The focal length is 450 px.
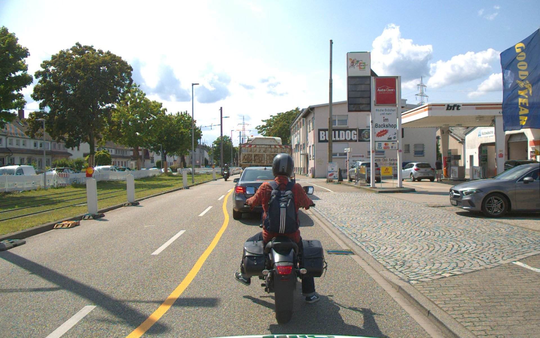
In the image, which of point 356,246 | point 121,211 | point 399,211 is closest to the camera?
point 356,246

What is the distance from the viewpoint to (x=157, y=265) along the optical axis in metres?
7.03

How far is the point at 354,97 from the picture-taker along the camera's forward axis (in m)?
25.5

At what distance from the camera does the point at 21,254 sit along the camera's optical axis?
8415mm

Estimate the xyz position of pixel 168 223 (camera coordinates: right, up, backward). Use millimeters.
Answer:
(-2874, -1492, -12366)

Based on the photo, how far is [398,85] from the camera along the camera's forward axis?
25.7m

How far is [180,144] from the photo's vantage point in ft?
248

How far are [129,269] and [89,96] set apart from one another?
3450 centimetres

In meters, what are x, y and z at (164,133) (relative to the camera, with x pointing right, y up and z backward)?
(-17.17, 4.91, -71.16)

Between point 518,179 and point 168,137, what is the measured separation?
214 ft

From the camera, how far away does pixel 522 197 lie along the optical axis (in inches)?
478

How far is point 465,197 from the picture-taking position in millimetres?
12629

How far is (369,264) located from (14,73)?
24.0 meters

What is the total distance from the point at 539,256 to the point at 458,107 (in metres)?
23.2

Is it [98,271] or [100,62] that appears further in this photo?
[100,62]

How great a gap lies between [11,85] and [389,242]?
77.7 feet

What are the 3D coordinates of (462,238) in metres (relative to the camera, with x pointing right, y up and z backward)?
(3.67, -1.34, -8.86)

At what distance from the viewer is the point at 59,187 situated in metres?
32.9

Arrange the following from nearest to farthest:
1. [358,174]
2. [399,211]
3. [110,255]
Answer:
[110,255], [399,211], [358,174]

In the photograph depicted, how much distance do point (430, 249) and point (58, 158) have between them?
76.6m

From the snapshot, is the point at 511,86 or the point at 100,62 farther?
the point at 100,62

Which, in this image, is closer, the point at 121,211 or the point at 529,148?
the point at 121,211

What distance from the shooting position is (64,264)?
7.34 metres
